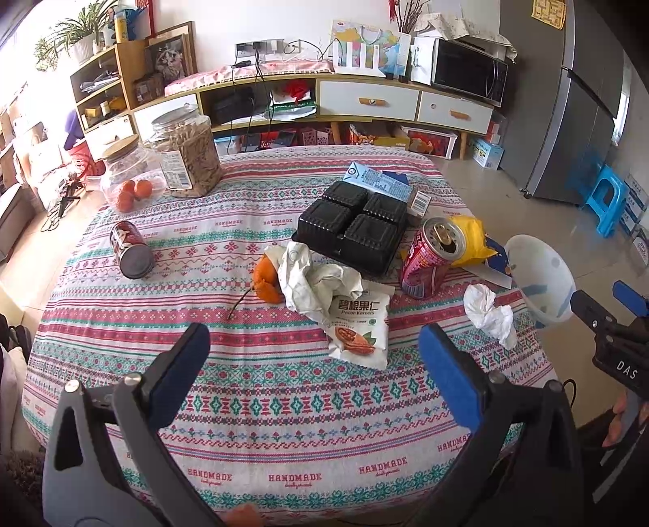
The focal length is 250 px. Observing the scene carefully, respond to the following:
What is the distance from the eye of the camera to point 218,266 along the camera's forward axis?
0.282 m

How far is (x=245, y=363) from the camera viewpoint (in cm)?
21.0

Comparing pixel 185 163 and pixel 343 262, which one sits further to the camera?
pixel 185 163

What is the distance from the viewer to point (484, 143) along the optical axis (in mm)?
1115

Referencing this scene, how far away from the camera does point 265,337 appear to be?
0.752 ft

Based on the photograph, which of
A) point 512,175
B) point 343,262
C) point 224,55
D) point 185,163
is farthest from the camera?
point 512,175

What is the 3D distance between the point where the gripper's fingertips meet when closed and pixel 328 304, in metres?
0.090

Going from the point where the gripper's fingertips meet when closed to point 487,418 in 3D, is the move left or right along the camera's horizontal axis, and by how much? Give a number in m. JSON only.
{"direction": "right", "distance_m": 0.051}

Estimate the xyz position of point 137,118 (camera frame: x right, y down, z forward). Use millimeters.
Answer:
(-853, -662, 850)

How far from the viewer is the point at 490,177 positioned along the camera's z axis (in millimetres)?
1100

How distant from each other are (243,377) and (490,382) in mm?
198

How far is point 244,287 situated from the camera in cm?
26.9

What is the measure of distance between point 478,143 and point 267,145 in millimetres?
1230

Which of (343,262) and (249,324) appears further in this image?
(343,262)

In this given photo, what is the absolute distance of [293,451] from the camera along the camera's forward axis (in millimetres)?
153

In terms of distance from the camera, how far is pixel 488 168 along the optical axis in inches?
46.14

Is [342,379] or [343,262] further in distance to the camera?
[343,262]

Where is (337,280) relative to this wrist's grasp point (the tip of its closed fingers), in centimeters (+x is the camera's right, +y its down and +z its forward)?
(2.2, -1.1, 9.5)

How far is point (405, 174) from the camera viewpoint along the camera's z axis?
1.402ft

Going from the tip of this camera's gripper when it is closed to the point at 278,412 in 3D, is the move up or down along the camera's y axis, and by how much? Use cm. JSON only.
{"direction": "down", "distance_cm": 9.8}

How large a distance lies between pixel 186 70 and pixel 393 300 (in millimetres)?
1445

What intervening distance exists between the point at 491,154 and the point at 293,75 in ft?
3.834

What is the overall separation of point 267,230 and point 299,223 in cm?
8.2

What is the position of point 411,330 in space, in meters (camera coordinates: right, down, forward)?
(0.099, 0.076, 0.229)

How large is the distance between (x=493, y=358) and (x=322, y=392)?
184 mm

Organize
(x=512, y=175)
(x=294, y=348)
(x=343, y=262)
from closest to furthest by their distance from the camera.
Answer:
(x=294, y=348) < (x=343, y=262) < (x=512, y=175)

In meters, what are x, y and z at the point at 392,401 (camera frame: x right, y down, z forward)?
(0.069, 0.127, 0.183)
